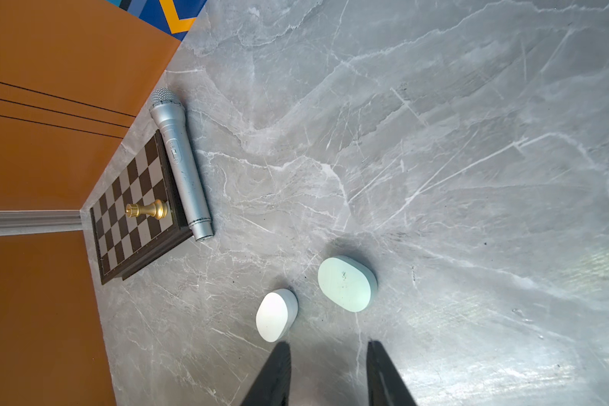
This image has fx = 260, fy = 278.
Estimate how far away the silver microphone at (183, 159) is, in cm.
38.4
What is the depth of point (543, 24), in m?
0.187
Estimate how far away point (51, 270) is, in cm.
65.7
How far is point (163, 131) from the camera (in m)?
0.393
